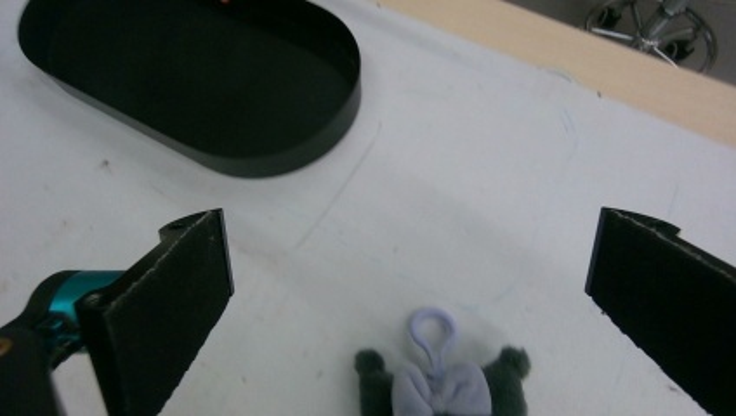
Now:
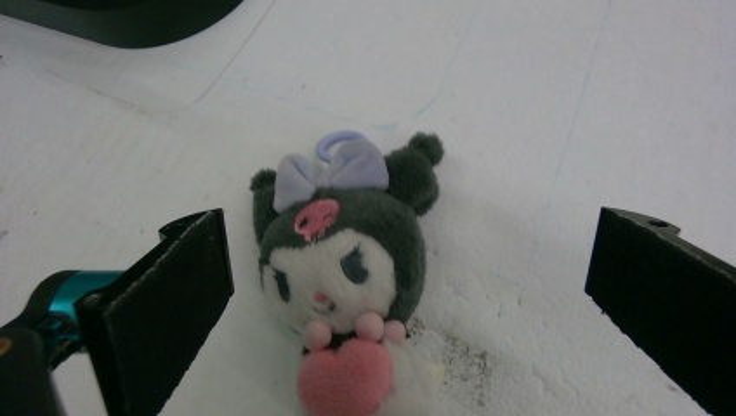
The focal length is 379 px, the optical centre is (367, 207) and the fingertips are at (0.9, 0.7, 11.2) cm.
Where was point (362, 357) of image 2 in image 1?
out of view
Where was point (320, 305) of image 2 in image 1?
out of view
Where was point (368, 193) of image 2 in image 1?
out of view
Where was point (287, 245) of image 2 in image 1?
out of view
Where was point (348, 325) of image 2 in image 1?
out of view
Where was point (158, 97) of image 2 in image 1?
[258, 236]
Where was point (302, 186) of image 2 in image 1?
[422, 409]
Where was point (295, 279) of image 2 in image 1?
out of view
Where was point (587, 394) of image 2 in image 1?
out of view
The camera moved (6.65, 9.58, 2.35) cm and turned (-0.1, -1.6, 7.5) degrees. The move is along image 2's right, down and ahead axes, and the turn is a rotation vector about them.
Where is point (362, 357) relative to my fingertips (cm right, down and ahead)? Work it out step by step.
Same point in image 1: out of view, so can't triangulate
Depth by eye ~ 11.6 cm
Right of the camera = (x - centre x) * depth / focal length = (362 - 367) * 11.6 / 379 = -0.2 cm
Down from the camera = (y - centre y) * depth / focal length = (357 - 207) * 11.6 / 379 = 4.6 cm
Offset = (right, down, depth) - fingertips = (-0.2, 4.6, 11.6) - (0.9, 0.7, 11.2) = (-1.1, 3.9, 0.4) cm
Is that point where the fingertips would close? no
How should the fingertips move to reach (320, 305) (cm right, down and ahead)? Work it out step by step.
Same point in image 1: out of view, so can't triangulate
Depth by eye ~ 12.6 cm
Right of the camera = (x - centre x) * depth / focal length = (320 - 367) * 12.6 / 379 = -1.6 cm
Down from the camera = (y - centre y) * depth / focal length = (305 - 207) * 12.6 / 379 = 3.3 cm
Offset = (right, down, depth) - fingertips = (-1.6, 3.3, 12.6) - (0.9, 0.7, 11.2) = (-2.5, 2.6, 1.4) cm
Is that point where the fingertips would close? no
